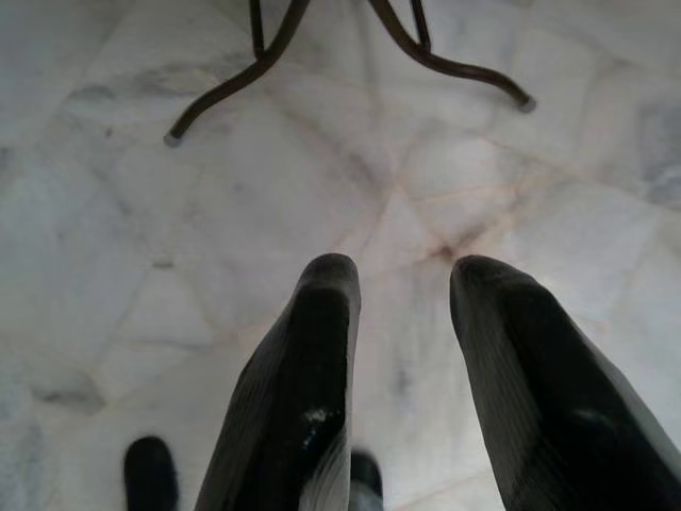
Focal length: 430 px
Operator: Give me the depth of pixel (119,190). Reply in plain English.
Robot: Measured from the camera, pixel (119,190) is 79.7 cm away.
Operator: Give me the depth of pixel (356,166). Reply in plain English.
Robot: Measured from the camera, pixel (356,166) is 76.7 cm away.
Operator: Give me the depth of pixel (61,439). Reply in plain English.
Robot: Measured from the camera, pixel (61,439) is 65.5 cm away.
Operator: Give me the depth of pixel (162,253). Reply in plain English.
Robot: Measured from the camera, pixel (162,253) is 74.6 cm away.
Operator: Give me the depth of pixel (275,113). Reply in plain English.
Robot: Measured from the camera, pixel (275,113) is 81.8 cm away.
Operator: Give me the depth of pixel (593,43). Reply in plain English.
Robot: Measured from the camera, pixel (593,43) is 83.0 cm away.
Operator: How far is pixel (61,439) from pixel (119,190)? Reply in plain English.
Robot: From pixel (61,439) to pixel (119,190) it is 43.1 cm.
